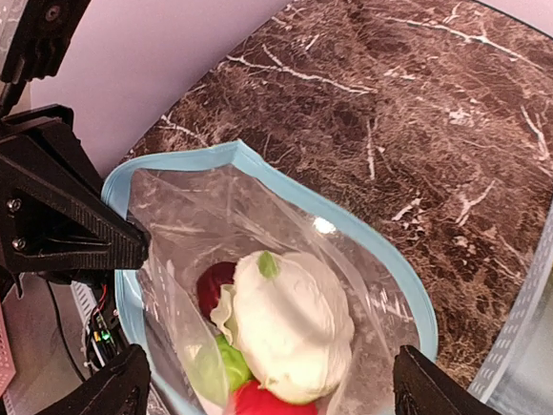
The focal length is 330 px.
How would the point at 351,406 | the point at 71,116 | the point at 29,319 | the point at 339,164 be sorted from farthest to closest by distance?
the point at 29,319 → the point at 339,164 → the point at 351,406 → the point at 71,116

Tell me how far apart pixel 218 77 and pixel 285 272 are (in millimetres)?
429

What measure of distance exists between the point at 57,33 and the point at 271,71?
0.425 metres

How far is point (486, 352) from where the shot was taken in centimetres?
25.4

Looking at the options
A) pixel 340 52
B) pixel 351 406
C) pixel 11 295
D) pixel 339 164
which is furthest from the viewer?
pixel 11 295

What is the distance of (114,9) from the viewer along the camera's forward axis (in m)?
0.407

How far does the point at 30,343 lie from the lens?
469 millimetres

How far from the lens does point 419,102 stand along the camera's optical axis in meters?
0.379

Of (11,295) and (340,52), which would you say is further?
(11,295)

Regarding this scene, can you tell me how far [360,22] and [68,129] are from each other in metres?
0.490

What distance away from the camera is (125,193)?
0.130 meters

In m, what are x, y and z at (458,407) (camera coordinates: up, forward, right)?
(-0.046, 0.058, 0.042)

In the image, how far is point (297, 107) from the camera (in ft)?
1.453

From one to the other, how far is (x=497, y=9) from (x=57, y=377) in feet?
3.210

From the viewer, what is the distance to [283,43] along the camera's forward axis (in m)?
0.507

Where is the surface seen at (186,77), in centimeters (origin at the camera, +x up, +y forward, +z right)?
(23.5, 54.5, -16.3)

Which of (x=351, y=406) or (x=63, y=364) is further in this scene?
(x=63, y=364)

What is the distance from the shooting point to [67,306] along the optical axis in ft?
1.518

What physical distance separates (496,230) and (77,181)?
362 mm

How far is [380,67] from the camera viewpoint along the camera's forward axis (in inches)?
16.54

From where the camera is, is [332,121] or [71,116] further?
[332,121]

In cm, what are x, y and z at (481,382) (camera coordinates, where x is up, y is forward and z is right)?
(-15.0, 21.4, 17.6)

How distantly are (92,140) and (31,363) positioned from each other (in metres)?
0.445
